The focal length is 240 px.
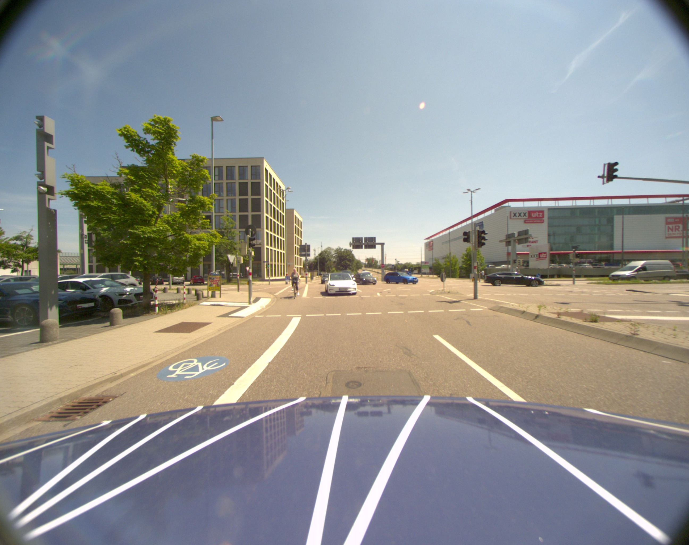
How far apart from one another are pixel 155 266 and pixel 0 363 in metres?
4.39

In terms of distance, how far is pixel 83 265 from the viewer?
17822mm

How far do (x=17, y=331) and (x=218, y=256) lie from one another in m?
34.3

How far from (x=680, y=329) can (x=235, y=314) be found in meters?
13.1

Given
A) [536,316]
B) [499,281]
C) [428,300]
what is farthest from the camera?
[499,281]

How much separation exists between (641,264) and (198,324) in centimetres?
3998

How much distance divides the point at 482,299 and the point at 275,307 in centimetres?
1012

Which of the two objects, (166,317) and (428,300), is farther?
(428,300)

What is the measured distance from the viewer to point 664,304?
35.6 ft

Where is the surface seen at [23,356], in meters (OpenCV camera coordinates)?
(-6.21, 1.57, 4.66)

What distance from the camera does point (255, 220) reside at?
5221 centimetres

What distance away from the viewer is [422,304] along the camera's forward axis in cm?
1073

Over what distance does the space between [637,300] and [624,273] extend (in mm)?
19889

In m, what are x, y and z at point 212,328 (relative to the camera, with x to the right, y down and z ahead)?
(-3.96, 1.59, 7.19)

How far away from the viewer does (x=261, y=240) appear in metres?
52.6

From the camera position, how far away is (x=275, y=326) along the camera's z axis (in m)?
7.38

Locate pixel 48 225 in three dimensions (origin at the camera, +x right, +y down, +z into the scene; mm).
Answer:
(-8400, -1409, 6843)

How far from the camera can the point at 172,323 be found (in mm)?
7619

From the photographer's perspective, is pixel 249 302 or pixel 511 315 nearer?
pixel 511 315

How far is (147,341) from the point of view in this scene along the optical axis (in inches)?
227

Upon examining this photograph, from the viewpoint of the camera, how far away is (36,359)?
4.55m

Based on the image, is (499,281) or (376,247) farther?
(376,247)

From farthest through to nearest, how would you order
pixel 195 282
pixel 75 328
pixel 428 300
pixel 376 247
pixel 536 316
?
pixel 195 282, pixel 376 247, pixel 428 300, pixel 75 328, pixel 536 316
